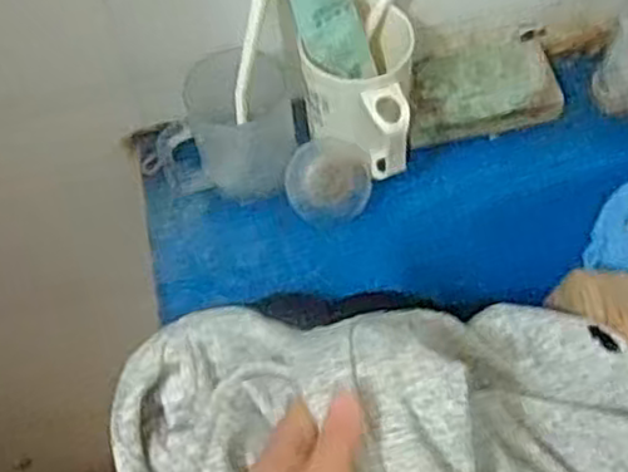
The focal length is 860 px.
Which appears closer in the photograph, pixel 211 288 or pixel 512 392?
pixel 512 392

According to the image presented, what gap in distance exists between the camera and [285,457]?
405 millimetres

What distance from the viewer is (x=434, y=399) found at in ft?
1.474

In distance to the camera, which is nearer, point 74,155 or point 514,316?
point 514,316

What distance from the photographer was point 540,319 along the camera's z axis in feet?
1.864

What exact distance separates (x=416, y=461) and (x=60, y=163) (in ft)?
1.311

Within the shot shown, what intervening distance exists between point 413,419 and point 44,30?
0.384 meters

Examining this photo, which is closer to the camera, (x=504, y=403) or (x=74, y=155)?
(x=504, y=403)

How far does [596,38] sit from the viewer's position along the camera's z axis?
0.702 meters

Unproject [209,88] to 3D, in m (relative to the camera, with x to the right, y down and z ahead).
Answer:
(-0.072, -0.102, 0.599)

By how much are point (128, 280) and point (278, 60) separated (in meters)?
0.245

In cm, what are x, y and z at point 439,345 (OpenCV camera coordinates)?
(8.0, 7.0, 55.2)

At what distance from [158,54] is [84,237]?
0.168 m

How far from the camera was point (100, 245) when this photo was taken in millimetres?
729

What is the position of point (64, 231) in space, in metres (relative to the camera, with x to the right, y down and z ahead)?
(-0.204, -0.004, 0.711)

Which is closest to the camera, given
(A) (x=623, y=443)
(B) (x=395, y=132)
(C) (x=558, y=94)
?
(A) (x=623, y=443)

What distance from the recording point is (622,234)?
26.72 inches

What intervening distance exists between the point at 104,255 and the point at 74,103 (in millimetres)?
135

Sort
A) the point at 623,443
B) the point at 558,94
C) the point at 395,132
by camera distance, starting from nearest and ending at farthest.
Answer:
the point at 623,443 < the point at 395,132 < the point at 558,94

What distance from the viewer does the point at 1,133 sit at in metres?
0.653

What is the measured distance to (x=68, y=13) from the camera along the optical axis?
2.013ft

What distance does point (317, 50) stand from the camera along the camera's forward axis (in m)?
0.594

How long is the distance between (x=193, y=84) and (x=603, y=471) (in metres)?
0.367
